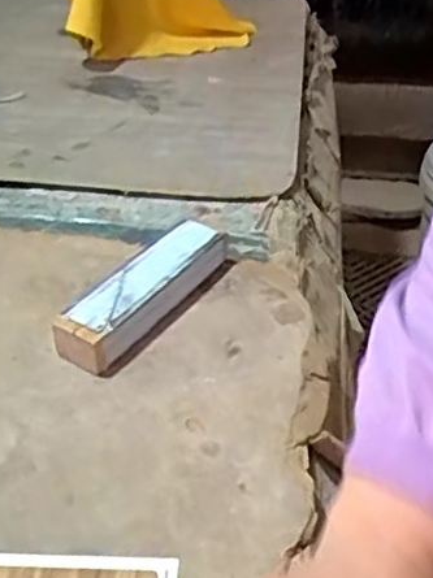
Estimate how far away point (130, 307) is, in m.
0.537
